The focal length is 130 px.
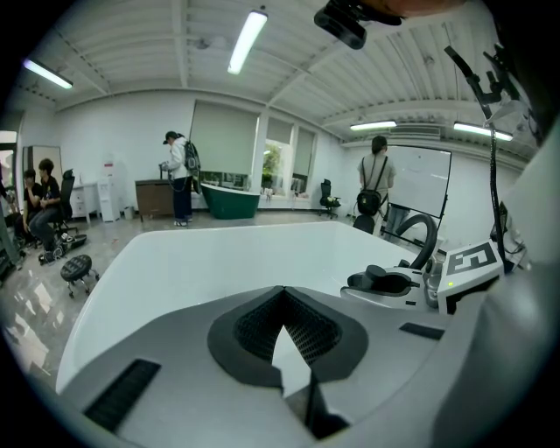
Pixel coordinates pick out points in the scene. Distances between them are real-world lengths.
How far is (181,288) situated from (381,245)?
1298mm

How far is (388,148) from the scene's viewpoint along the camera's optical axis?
1.51m

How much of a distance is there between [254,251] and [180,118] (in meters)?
3.31

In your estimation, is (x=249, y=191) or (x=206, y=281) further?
(x=249, y=191)

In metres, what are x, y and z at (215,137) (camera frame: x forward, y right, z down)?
(2.538, -1.506, -1.939)

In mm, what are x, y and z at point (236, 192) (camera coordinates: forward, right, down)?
(2468, -875, -594)

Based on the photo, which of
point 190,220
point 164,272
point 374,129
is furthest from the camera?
point 374,129

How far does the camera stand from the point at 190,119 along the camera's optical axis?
2.07 metres

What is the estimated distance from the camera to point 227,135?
8.660 feet

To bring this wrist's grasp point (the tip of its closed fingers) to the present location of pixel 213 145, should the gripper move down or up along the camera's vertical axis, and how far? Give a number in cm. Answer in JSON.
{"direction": "up", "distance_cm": 181.4}

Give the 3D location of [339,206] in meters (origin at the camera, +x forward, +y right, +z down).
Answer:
(4.016, 1.837, -0.525)

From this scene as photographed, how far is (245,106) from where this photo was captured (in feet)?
8.20

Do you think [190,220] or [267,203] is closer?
[190,220]

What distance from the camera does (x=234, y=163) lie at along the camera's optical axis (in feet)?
9.84

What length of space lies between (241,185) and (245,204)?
3.121 feet

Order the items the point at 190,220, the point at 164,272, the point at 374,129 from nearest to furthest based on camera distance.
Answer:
the point at 164,272 → the point at 190,220 → the point at 374,129

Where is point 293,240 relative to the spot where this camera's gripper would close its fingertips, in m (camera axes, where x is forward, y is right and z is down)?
(0.777, 0.073, 0.067)

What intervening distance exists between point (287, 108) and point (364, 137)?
2.69 m

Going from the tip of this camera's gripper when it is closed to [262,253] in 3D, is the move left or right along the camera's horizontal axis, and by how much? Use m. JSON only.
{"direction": "left", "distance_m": 0.122}

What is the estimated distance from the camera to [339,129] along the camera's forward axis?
3.54 metres

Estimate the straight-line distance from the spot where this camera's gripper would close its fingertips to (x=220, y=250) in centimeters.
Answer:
64.5

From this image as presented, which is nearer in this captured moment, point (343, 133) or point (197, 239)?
point (197, 239)

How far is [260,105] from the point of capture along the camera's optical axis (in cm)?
263.2

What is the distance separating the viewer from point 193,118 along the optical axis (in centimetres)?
212.1

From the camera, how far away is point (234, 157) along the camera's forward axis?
2935mm

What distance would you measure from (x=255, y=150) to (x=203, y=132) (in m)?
1.31

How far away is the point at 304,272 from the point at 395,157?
6.843 ft
